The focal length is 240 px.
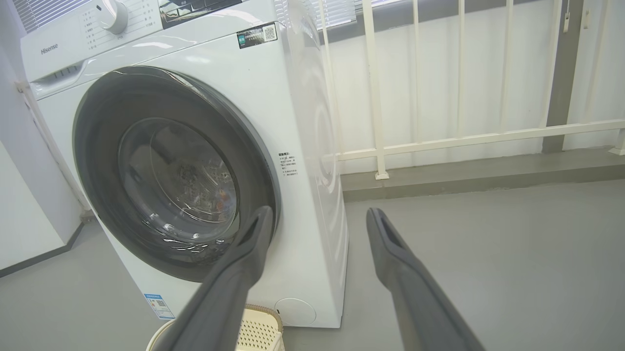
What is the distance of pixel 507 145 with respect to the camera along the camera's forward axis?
1.292 meters

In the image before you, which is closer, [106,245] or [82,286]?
[82,286]

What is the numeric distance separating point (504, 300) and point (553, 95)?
1.095m

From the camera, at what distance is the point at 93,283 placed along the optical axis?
42.07 inches

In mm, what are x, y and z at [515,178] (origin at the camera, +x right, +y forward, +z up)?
(965, 1110, 77)

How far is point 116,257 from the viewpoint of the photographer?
125.8 cm

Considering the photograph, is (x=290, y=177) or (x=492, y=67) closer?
(x=290, y=177)

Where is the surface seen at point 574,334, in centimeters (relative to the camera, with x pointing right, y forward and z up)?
(59.8, 50.4, -31.9)

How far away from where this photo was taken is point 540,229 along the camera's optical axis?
0.840 metres

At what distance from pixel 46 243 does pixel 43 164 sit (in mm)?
579

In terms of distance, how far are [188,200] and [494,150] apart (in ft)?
5.052

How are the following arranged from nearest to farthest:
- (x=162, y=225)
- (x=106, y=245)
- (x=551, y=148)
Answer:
(x=162, y=225), (x=551, y=148), (x=106, y=245)

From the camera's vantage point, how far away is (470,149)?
1343 millimetres

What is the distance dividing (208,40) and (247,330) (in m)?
0.655

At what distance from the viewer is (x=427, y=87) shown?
4.066ft

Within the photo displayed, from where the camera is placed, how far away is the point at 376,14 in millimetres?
1155

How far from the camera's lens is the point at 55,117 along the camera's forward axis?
0.520 meters

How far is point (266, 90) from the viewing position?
0.406m

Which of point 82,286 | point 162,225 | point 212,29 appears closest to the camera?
point 212,29

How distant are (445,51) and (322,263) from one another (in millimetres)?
1238

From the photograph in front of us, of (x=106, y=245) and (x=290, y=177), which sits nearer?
(x=290, y=177)

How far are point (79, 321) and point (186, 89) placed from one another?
40.71 inches

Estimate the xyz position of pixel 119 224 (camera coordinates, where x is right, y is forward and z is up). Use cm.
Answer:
(-46.6, 57.2, -7.2)
